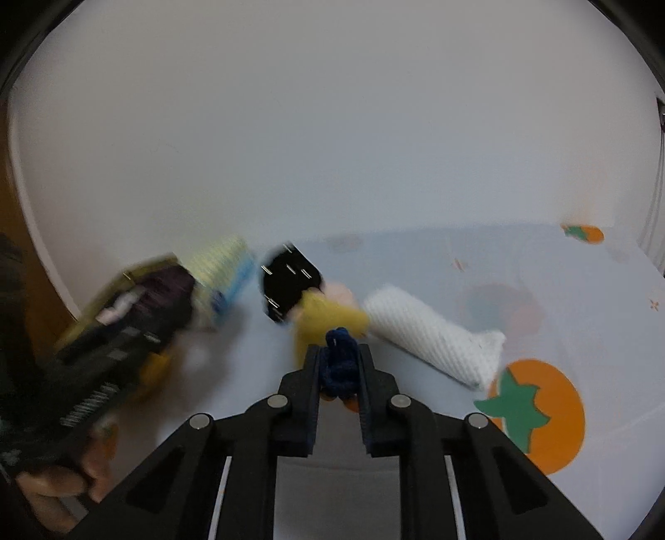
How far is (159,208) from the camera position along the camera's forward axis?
0.403 metres

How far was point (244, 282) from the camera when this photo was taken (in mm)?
328

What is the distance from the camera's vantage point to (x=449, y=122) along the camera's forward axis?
9.55 inches

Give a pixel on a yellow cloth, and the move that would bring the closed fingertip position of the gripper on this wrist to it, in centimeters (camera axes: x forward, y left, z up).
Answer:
[328, 320], offset (2.2, 0.3, 1.5)

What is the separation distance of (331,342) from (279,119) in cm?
30.3

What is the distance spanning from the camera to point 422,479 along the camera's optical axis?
4.4cm

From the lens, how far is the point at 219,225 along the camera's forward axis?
1.331 feet

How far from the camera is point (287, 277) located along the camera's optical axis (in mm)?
222

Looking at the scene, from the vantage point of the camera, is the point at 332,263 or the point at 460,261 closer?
the point at 460,261

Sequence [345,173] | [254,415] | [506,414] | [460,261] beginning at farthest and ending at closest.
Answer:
[345,173]
[460,261]
[506,414]
[254,415]

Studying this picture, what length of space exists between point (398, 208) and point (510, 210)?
0.556 ft

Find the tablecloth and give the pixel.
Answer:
(536,411)

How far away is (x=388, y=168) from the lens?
0.985 feet

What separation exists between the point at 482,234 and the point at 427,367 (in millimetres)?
223

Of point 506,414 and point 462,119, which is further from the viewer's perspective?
point 462,119

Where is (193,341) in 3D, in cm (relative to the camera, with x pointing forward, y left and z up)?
(25.4, 15.6, -6.5)

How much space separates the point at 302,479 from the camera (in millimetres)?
121

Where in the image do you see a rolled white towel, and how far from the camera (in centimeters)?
[432, 337], 15.2 centimeters

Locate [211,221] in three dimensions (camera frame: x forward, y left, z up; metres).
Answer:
(0.403, 0.209, 0.110)

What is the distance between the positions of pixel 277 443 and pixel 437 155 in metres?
0.332
